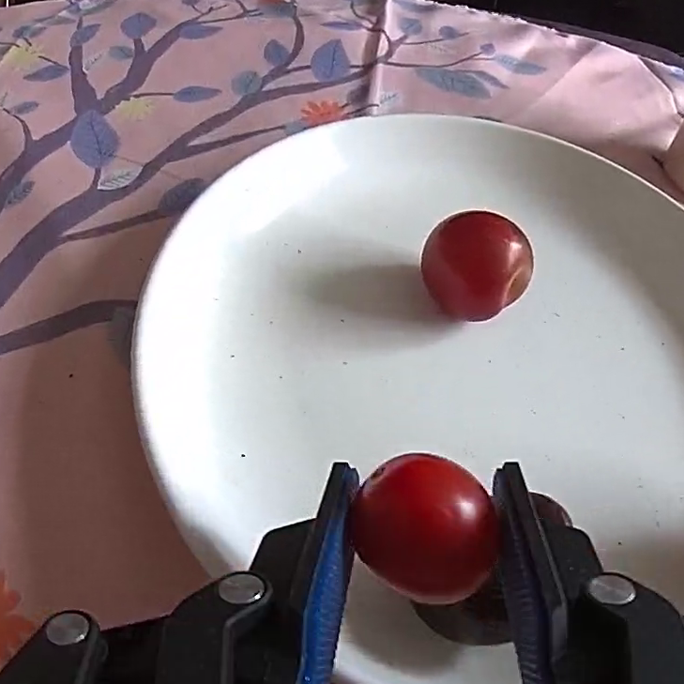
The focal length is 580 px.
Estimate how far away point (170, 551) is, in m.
0.147
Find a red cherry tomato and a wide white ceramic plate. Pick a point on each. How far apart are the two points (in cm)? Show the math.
Red cherry tomato: pixel (422, 524), depth ≈ 9.7 cm
Wide white ceramic plate: pixel (642, 376), depth ≈ 22.5 cm
Offset in the image plane ≈ 9.1 cm
Depth offset = 22.5 − 9.7 = 12.8 cm
Distance = √(offset in the image plane² + depth offset²) = √(9.1² + 12.8²) = 15.7 cm
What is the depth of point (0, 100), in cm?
24.9
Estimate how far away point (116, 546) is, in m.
0.143
